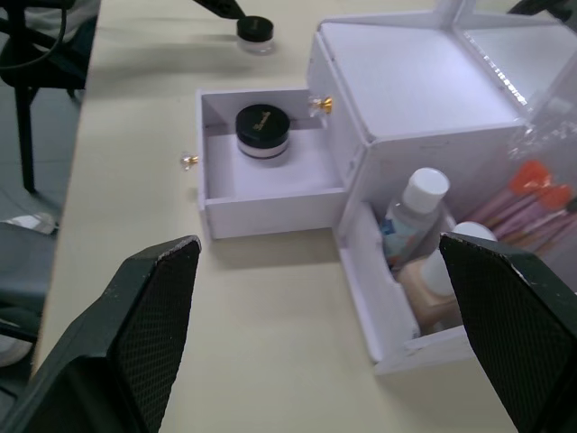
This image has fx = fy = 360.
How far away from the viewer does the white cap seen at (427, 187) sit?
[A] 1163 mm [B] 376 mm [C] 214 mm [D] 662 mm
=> [C] 214 mm
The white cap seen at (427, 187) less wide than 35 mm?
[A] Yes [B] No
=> [A] Yes
